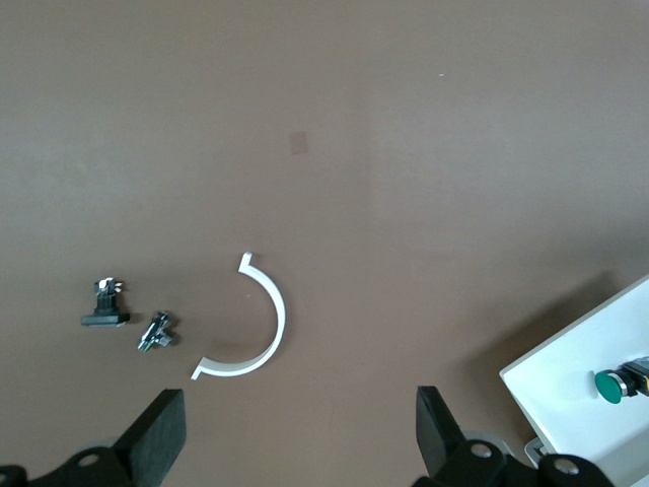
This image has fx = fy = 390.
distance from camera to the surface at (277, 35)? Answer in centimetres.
About 52 centimetres.
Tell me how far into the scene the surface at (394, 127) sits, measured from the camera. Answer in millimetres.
About 537 millimetres.
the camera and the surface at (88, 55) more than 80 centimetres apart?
No.
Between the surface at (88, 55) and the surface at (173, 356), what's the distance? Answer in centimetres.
About 42 centimetres.
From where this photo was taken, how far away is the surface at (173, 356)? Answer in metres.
About 0.56 metres.
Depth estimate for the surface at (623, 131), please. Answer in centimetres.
About 55 centimetres.
